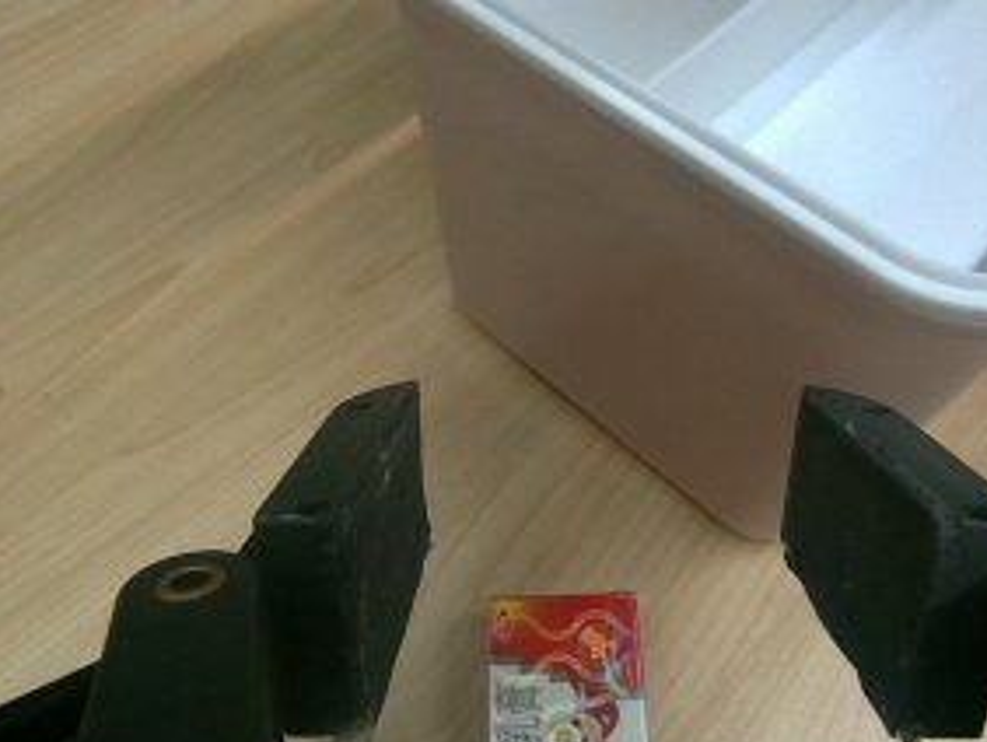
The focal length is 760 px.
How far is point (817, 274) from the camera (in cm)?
12.6
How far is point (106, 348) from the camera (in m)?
0.262
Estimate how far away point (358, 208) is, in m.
0.290
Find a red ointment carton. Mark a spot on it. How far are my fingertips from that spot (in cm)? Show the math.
Where the fingertips would meet: at (603, 471), depth ≈ 11.4 cm
Red ointment carton: at (568, 722), depth ≈ 18.7 cm
Forward = object depth − fingertip depth = 18.7 − 11.4 = 7.3 cm
Right of the fingertips ≈ -0.2 cm
Down from the fingertips ≈ 6.7 cm
Straight-line distance = √(forward² + right² + down²) = √(7.3² + (-0.2)² + 6.7²) = 9.9 cm
